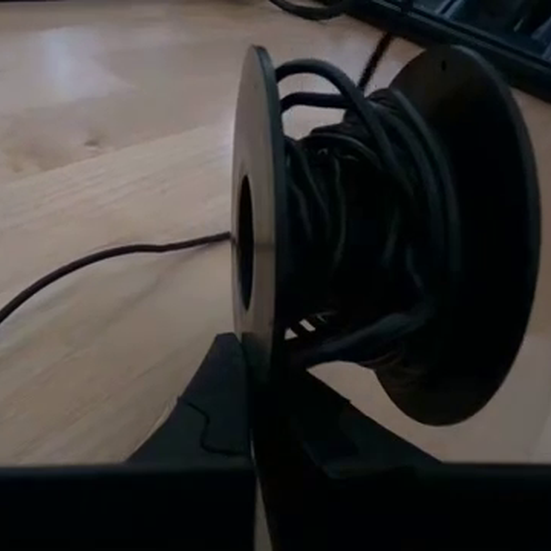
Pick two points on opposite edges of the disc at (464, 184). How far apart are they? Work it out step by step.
Physical size ≈ 6.1 cm
Edges: (453, 421), (471, 52)
Size in pixels = √((471 - 453)² + (421 - 52)²) = 369 px
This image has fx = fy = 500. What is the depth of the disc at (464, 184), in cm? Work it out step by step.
Depth = focal length × physical size / size in pixels = 500 × 6.1 / 369 = 8.3 cm
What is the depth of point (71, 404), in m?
0.116
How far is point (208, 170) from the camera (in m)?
0.208
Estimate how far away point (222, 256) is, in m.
0.169
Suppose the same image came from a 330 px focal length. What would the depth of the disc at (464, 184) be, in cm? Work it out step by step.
Depth = focal length × physical size / size in pixels = 330 × 6.1 / 369 = 5.5 cm
